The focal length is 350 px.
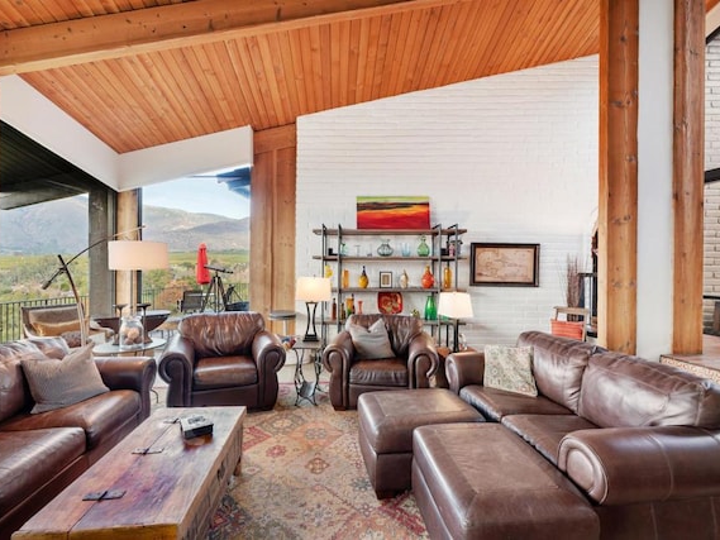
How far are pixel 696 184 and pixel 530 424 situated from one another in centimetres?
218

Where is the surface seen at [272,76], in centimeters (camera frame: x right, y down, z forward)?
(-95, -210, 379)

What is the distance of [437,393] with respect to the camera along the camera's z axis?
7.80 feet

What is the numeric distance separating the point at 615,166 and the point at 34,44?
14.8ft

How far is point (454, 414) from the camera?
6.80ft

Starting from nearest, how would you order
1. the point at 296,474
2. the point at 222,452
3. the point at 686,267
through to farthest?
1. the point at 222,452
2. the point at 296,474
3. the point at 686,267

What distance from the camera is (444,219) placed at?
476 centimetres

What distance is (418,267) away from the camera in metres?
4.72

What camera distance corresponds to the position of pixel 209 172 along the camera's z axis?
15.3ft

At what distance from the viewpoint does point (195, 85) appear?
12.0ft

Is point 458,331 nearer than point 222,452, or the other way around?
point 222,452

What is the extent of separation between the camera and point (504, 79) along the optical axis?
4.73 meters

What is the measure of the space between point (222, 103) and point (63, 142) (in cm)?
168

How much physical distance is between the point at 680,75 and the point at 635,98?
338mm

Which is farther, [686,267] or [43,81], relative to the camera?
[43,81]

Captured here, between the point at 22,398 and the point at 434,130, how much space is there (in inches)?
191

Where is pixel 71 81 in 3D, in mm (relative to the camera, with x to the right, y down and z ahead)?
(-2746, -1793, 3302)

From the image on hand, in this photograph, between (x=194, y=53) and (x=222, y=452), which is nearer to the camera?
(x=222, y=452)

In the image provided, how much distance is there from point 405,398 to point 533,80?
183 inches

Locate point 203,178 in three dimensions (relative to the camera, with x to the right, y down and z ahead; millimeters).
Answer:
(-2284, -1324, 5072)

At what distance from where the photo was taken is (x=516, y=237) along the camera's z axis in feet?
15.7

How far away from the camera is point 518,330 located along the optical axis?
476 cm

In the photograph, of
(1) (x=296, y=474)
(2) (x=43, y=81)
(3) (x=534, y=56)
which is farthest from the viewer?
(3) (x=534, y=56)
